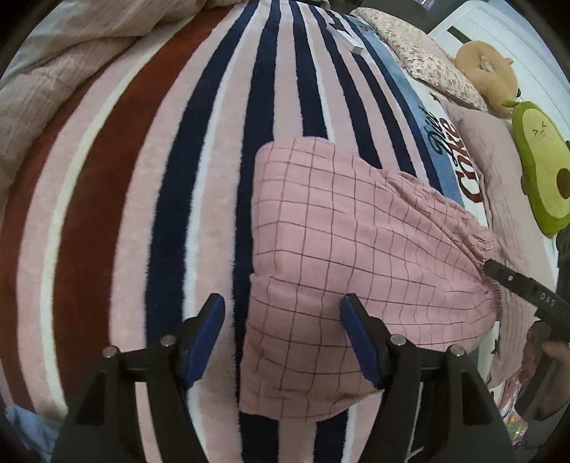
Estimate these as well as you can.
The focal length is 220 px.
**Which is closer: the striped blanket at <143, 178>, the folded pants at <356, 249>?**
folded pants

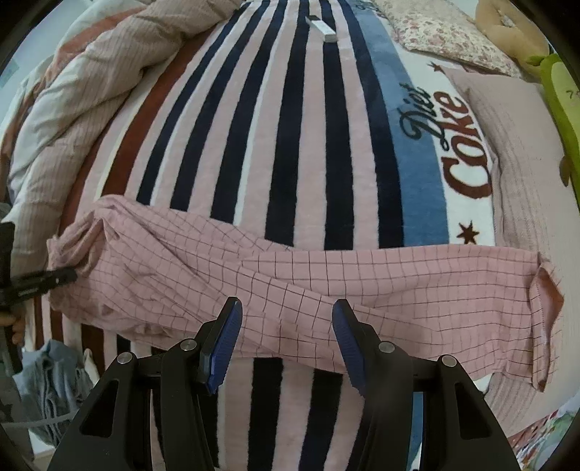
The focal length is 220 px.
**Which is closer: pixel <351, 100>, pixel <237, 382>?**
pixel <237, 382>

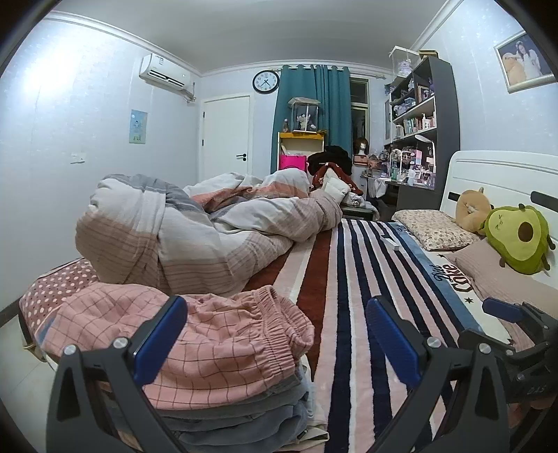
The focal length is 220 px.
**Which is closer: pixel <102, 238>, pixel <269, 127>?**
pixel <102, 238>

